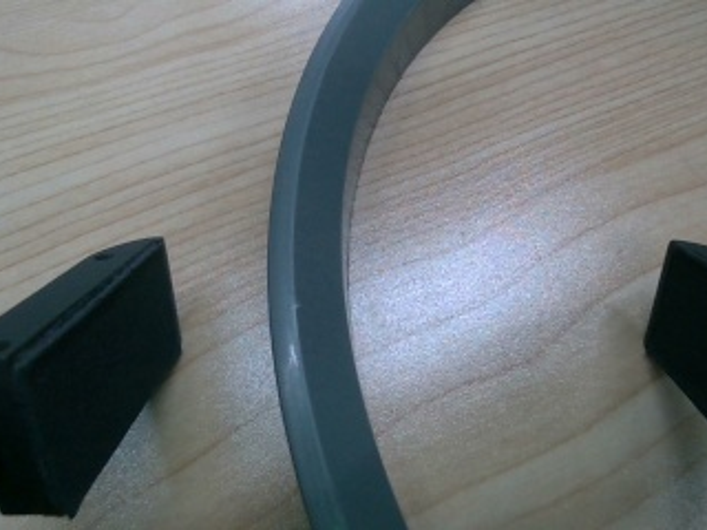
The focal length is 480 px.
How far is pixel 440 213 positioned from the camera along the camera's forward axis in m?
0.107

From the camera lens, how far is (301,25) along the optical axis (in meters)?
0.131

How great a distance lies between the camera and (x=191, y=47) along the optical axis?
0.129 metres

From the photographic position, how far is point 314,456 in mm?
65

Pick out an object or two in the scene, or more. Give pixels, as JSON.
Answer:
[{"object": "grey ring", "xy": [317, 332]}]

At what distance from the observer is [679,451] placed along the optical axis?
86 mm

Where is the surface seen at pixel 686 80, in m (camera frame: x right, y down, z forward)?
(0.087, -0.048, 0.120)

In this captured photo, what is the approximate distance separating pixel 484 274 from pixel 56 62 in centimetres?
12.1

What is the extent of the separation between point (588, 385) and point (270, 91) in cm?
10.0

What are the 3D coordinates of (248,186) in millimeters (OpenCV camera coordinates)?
(-24, -18, 111)

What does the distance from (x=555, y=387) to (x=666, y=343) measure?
2.1 centimetres

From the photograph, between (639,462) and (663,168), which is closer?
(639,462)

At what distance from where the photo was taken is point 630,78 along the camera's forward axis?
0.395ft

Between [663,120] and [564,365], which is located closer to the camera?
[564,365]

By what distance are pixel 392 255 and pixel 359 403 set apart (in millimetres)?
40

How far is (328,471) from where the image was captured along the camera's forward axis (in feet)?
0.211

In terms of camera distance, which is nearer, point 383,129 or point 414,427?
point 414,427

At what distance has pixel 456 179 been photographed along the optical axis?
110 mm
